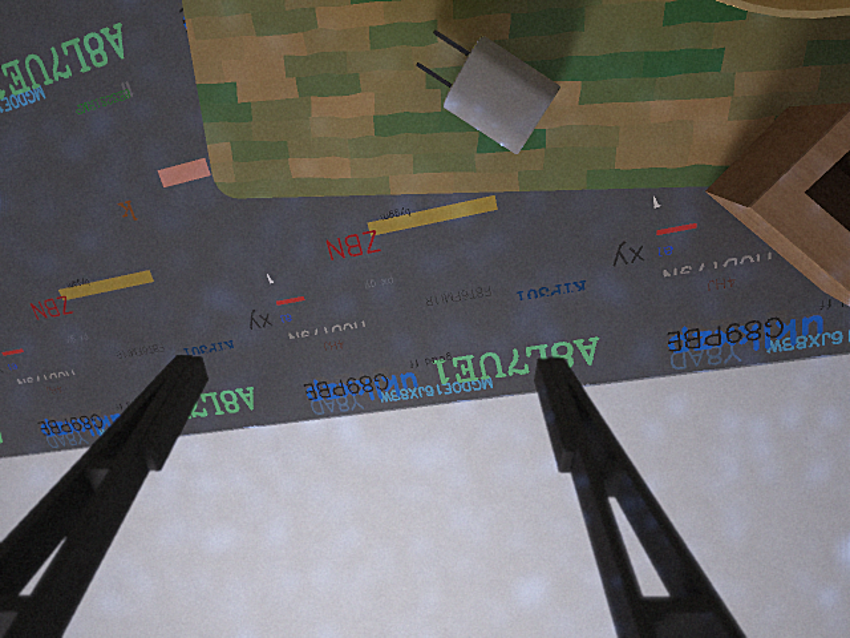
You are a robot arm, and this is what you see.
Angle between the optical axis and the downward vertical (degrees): 23 degrees
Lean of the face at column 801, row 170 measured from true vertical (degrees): 89 degrees
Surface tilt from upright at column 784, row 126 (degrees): 0 degrees
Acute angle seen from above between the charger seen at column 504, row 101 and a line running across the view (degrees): 31 degrees
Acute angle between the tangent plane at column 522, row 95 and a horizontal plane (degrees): 1 degree
